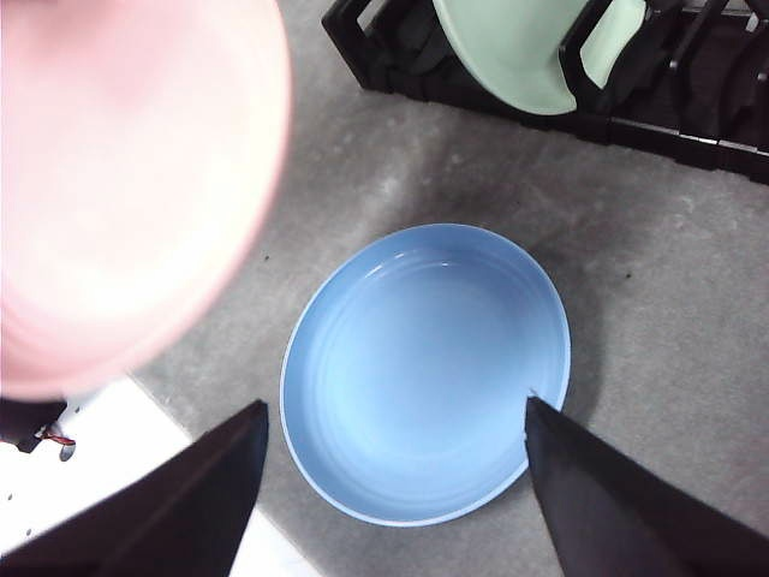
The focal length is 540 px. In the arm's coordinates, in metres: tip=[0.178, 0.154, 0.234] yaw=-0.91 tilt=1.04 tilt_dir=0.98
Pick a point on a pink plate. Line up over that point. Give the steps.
Pink plate: at (148, 107)
Going straight down, the gripper lands at: (584, 550)
Error right in the image ≈ -0.118 m
Error up in the image ≈ 0.156 m
Image right, in the arm's axes = (cos(yaw), sin(yaw)) = (cos(-0.91), sin(-0.91)) = (0.614, -0.790)
Image up, in the arm's axes = (-sin(yaw), cos(yaw)) = (0.790, 0.614)
Move = error right · image right + error up · image up = -0.118 · (0.614, -0.790) + 0.156 · (0.790, 0.614) = (0.051, 0.189) m
Goal = tip + move = (0.178, 0.154) + (0.051, 0.189) = (0.229, 0.343) m
Length of the move = √(0.051² + 0.189²) = 0.196 m
Lined up before moving (within 0.02 m)? 0.196 ≥ 0.02, so no
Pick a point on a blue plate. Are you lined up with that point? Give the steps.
Blue plate: at (421, 349)
Going straight down, the gripper lands at: (584, 550)
Error right in the image ≈ -0.080 m
Error up in the image ≈ 0.125 m
Image right, in the arm's axes = (cos(yaw), sin(yaw)) = (cos(-0.91), sin(-0.91)) = (0.614, -0.790)
Image up, in the arm's axes = (-sin(yaw), cos(yaw)) = (0.790, 0.614)
Move = error right · image right + error up · image up = -0.080 · (0.614, -0.790) + 0.125 · (0.790, 0.614) = (0.050, 0.140) m
Goal = tip + move = (0.178, 0.154) + (0.050, 0.140) = (0.228, 0.294) m
Length of the move = √(0.050² + 0.140²) = 0.149 m
Lined up (within 0.02 m)? 0.149 ≥ 0.02, so no
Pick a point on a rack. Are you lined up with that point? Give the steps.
Rack: at (685, 95)
Going straight down, the gripper lands at: (584, 550)
Error right in the image ≈ 0.111 m
Error up in the image ≈ 0.229 m
Image right, in the arm's axes = (cos(yaw), sin(yaw)) = (cos(-0.91), sin(-0.91)) = (0.614, -0.790)
Image up, in the arm's axes = (-sin(yaw), cos(yaw)) = (0.790, 0.614)
Move = error right · image right + error up · image up = 0.111 · (0.614, -0.790) + 0.229 · (0.790, 0.614) = (0.249, 0.053) m
Goal = tip + move = (0.178, 0.154) + (0.249, 0.053) = (0.427, 0.207) m
Length of the move = √(0.249² + 0.053²) = 0.255 m
Lined up (within 0.02 m)? 0.255 ≥ 0.02, so no
